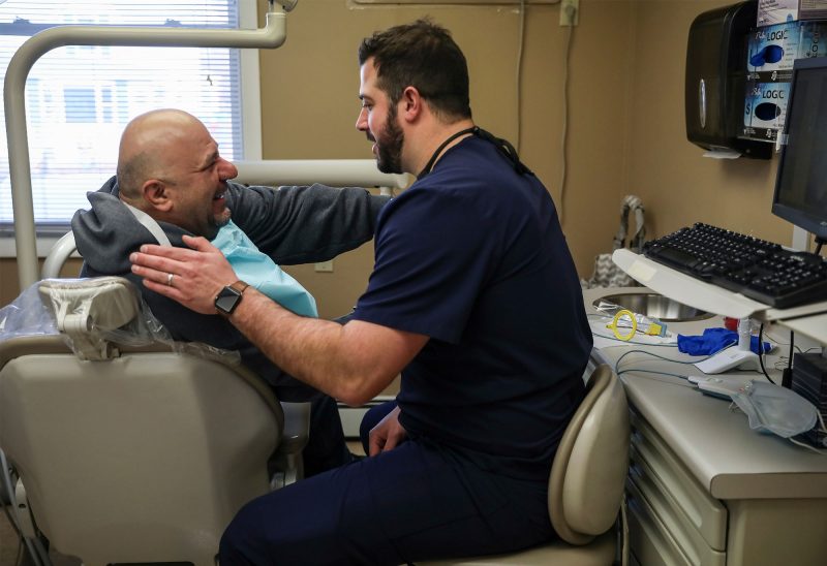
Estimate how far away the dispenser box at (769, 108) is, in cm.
197.8
